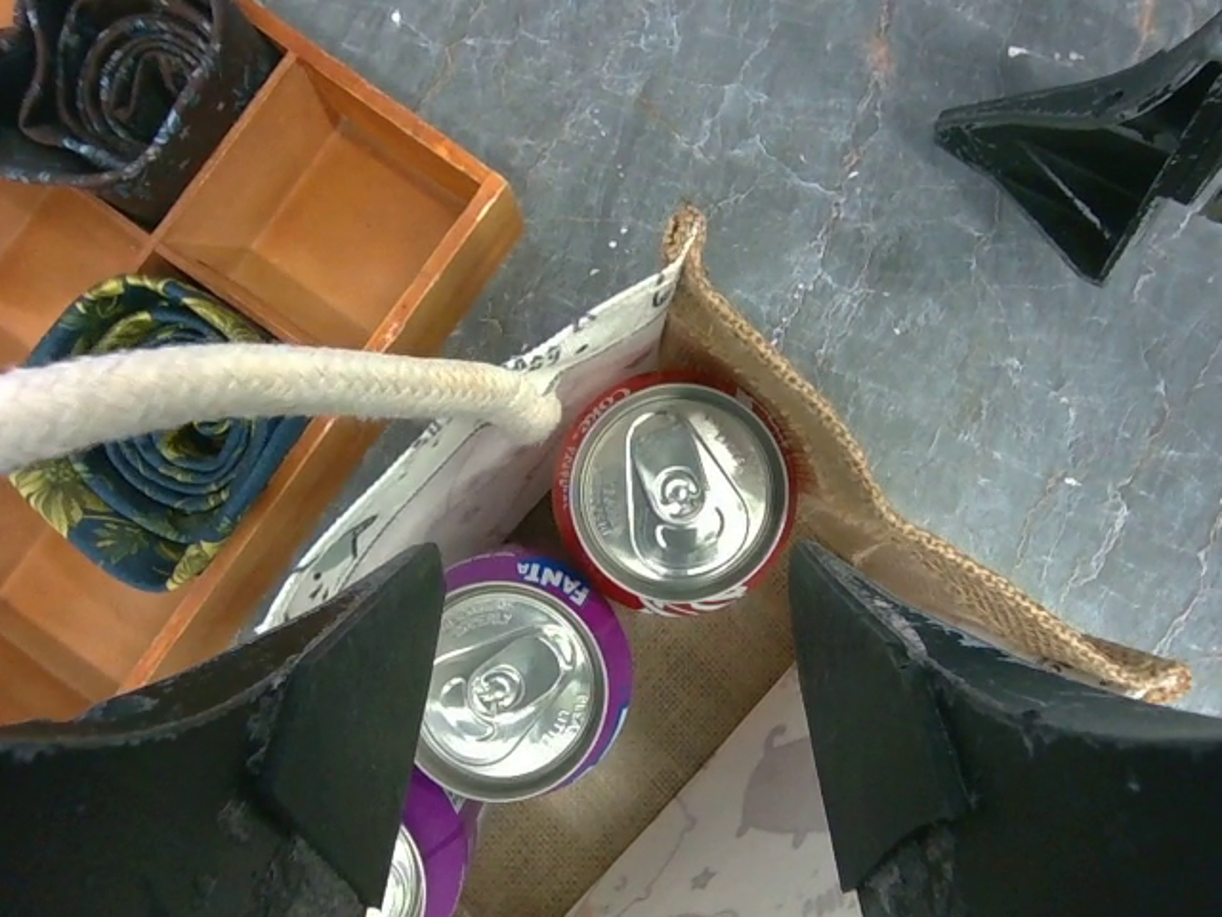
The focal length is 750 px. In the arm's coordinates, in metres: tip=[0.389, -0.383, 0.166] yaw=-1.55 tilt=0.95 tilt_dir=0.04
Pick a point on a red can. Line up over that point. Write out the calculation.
Red can: at (676, 495)
Where the gripper would land: (617, 545)
Error right in the image ≈ 0.015 m
Error up in the image ≈ 0.012 m
Image right, in the arm's axes = (cos(yaw), sin(yaw)) = (cos(-1.55), sin(-1.55)) = (0.021, -1.000)
Image up, in the arm's axes = (-sin(yaw), cos(yaw)) = (1.000, 0.021)
Move = error right × image right + error up × image up = 0.015 × (0.021, -1.000) + 0.012 × (1.000, 0.021) = (0.012, -0.015) m
Goal = tip + move = (0.389, -0.383) + (0.012, -0.015) = (0.401, -0.398) m
Distance to move = √(0.012² + (-0.015)²) = 0.019 m
Lined up to begin with (within 0.02 m)? 0.019 < 0.02, so yes
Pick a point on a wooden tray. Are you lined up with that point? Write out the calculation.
Wooden tray: at (337, 220)
Where the gripper would land: (617, 545)
Error right in the image ≈ -0.115 m
Error up in the image ≈ 0.126 m
Image right, in the arm's axes = (cos(yaw), sin(yaw)) = (cos(-1.55), sin(-1.55)) = (0.021, -1.000)
Image up, in the arm's axes = (-sin(yaw), cos(yaw)) = (1.000, 0.021)
Move = error right × image right + error up × image up = -0.115 × (0.021, -1.000) + 0.126 × (1.000, 0.021) = (0.124, 0.118) m
Goal = tip + move = (0.389, -0.383) + (0.124, 0.118) = (0.513, -0.265) m
Distance to move = √(0.124² + 0.118²) = 0.171 m
Lined up (within 0.02 m)? 0.171 ≥ 0.02, so no
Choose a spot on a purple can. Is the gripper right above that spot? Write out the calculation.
Purple can: at (531, 669)
Where the gripper would land: (617, 545)
Error right in the image ≈ -0.022 m
Error up in the image ≈ -0.031 m
Image right, in the arm's axes = (cos(yaw), sin(yaw)) = (cos(-1.55), sin(-1.55)) = (0.021, -1.000)
Image up, in the arm's axes = (-sin(yaw), cos(yaw)) = (1.000, 0.021)
Move = error right × image right + error up × image up = -0.022 × (0.021, -1.000) + (-0.031) × (1.000, 0.021) = (-0.031, 0.021) m
Goal = tip + move = (0.389, -0.383) + (-0.031, 0.021) = (0.358, -0.362) m
Distance to move = √((-0.031)² + 0.021²) = 0.037 m
Lined up (within 0.02 m)? 0.037 ≥ 0.02, so no
